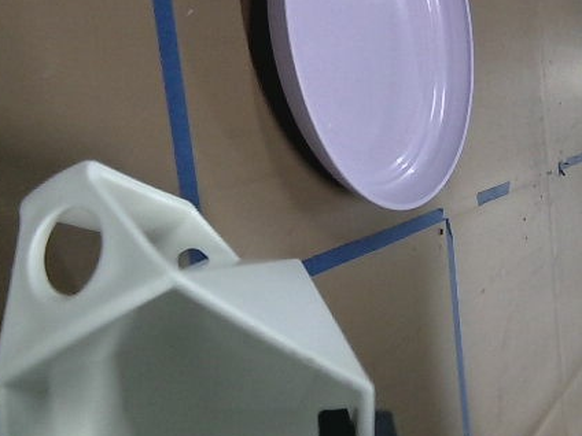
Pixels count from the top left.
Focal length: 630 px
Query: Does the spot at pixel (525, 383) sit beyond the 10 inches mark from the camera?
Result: Yes
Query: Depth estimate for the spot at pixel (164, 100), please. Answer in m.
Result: About 0.250 meters from the camera.
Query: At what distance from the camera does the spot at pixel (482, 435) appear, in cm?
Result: Approximately 49.9 centimeters.
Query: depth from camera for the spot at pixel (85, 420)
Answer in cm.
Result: The spot at pixel (85, 420) sits about 18.7 centimeters away.
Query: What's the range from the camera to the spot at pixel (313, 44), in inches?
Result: The camera is 12.4 inches from the spot at pixel (313, 44).
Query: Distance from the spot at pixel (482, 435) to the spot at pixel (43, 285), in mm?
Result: It comes to 430 millimeters.
